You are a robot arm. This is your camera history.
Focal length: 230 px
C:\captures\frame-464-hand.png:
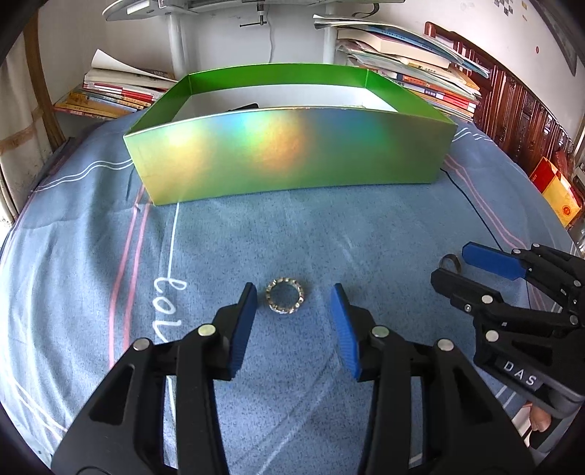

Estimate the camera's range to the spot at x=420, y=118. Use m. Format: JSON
{"result_m": 0.138}
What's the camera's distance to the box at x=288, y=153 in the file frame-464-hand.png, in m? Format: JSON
{"result_m": 0.155}
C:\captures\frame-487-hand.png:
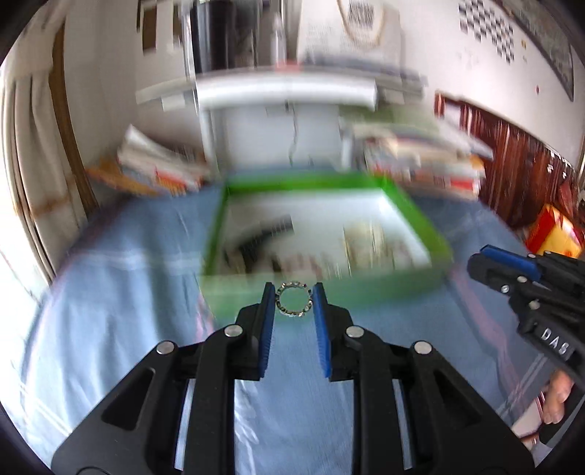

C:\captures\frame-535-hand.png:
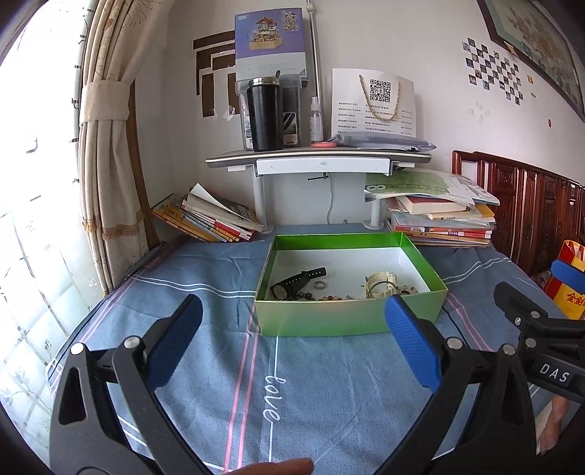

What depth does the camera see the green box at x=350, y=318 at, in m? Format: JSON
{"result_m": 0.280}
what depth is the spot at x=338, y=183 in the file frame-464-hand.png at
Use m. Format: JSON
{"result_m": 0.185}
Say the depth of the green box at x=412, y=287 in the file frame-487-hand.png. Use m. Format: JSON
{"result_m": 0.226}
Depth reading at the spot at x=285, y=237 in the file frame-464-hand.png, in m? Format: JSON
{"result_m": 0.156}
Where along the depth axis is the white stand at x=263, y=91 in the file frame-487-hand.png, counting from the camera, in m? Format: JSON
{"result_m": 0.245}
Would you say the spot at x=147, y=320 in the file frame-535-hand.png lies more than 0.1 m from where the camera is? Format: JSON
{"result": true}
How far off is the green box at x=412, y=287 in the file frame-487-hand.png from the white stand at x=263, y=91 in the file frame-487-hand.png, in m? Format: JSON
{"result_m": 0.299}
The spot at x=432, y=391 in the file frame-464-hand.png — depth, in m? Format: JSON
{"result_m": 0.049}
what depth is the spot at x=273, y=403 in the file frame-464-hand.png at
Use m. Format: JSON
{"result_m": 0.089}
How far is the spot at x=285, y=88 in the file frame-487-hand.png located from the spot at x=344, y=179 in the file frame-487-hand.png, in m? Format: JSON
{"result_m": 0.173}
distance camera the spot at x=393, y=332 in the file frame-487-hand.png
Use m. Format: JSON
{"result_m": 0.219}
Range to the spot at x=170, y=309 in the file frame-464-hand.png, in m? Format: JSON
{"result_m": 0.119}
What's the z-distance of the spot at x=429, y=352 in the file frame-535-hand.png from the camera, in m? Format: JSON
{"result_m": 0.062}
